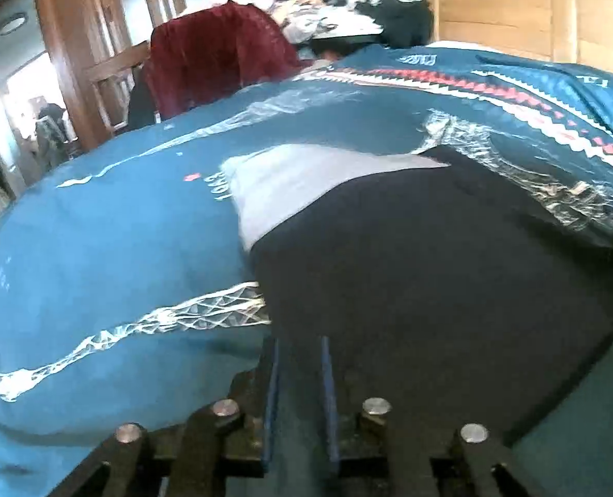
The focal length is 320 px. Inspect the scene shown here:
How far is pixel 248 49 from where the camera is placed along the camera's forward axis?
3.748ft

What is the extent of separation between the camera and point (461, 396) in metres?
0.12

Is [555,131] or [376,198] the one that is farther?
[555,131]

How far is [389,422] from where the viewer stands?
0.07m

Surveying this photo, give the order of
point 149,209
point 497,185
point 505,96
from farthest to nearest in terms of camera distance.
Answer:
1. point 505,96
2. point 149,209
3. point 497,185

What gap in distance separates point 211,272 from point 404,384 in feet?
0.64

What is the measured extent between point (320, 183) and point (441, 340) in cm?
16.8

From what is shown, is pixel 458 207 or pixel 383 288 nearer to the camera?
pixel 383 288

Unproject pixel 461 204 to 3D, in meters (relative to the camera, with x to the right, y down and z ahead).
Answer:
(0.123, -0.037, 0.229)

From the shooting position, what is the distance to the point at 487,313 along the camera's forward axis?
0.15m

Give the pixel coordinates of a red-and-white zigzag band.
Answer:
(525, 105)

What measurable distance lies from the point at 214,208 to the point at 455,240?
0.27 m

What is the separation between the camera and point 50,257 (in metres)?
0.34

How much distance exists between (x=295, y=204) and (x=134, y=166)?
47.7 centimetres

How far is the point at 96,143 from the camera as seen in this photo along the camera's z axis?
58.73 inches

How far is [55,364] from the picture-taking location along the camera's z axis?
197 mm

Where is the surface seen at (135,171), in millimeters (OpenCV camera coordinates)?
(-329, -157, 543)

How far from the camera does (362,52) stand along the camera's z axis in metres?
1.14
